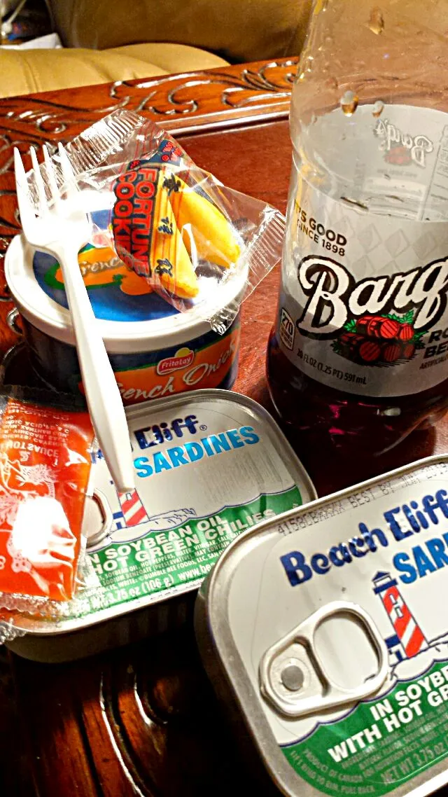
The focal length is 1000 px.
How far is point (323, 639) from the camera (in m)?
0.34
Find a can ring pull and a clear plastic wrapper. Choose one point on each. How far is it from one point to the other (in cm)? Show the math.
Can ring pull: pixel (308, 669), depth ~ 33.1 cm
Clear plastic wrapper: pixel (172, 218), depth ~ 41.4 cm
Difference across the image ~ 17.1 cm
Depth difference = 41.4 - 33.1 = 8.3 cm
Straight-line distance = sqrt(difference across the image**2 + depth difference**2) = sqrt(17.1**2 + 8.3**2) = 19.0 cm
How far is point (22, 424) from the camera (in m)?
0.39
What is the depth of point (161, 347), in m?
0.39
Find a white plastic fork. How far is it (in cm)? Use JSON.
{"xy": [91, 347], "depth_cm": 37.9}
